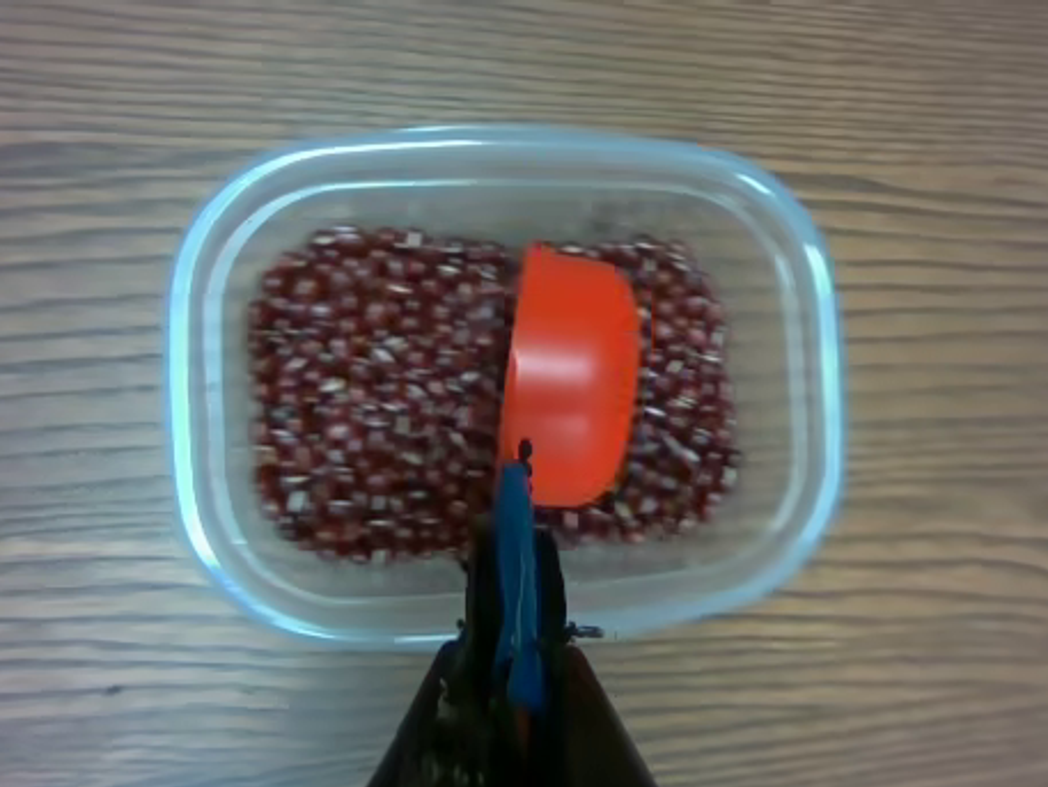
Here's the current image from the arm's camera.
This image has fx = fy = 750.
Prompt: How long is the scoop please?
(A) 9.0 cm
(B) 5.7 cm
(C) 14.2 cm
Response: B

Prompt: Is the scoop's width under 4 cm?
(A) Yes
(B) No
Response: A

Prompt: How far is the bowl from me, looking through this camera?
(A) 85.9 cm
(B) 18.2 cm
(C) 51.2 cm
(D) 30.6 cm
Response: B

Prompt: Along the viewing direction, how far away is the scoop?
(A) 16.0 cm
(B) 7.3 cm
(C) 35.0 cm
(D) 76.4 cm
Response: A

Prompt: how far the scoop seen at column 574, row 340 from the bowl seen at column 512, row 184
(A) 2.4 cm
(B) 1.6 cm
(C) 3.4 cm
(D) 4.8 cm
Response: D

